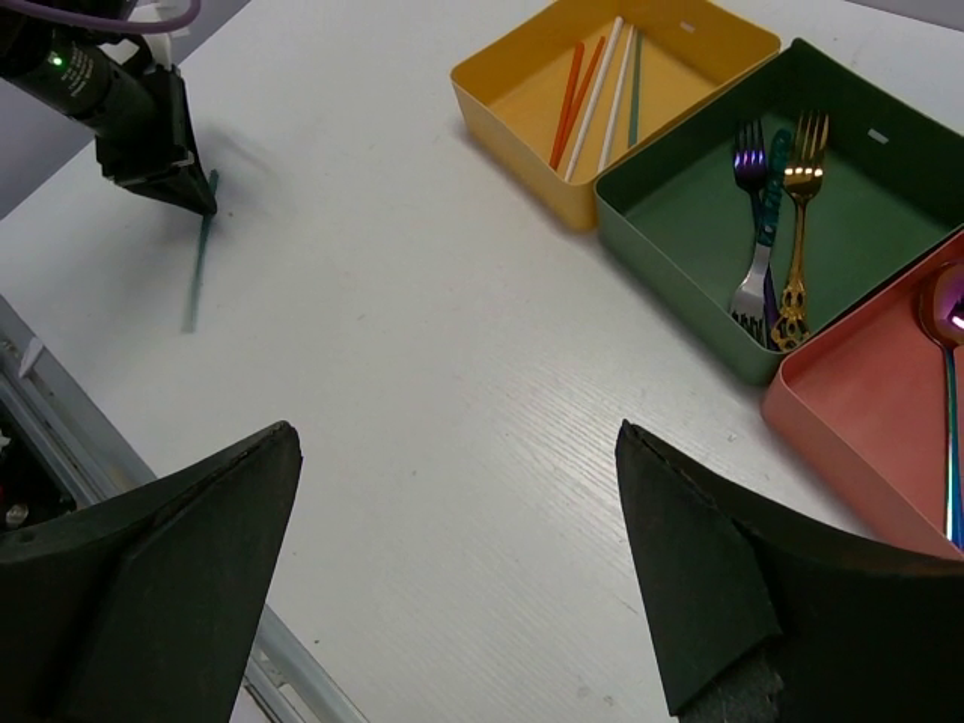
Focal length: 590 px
Work out how far left or right the dark green tray near x=674, y=211 is from the claw. No need to be exact.
16 cm right

How far forward, along the gripper's axis, is the dark green tray near x=674, y=211 from the tips of the jaws? No need to be exact.
31 cm

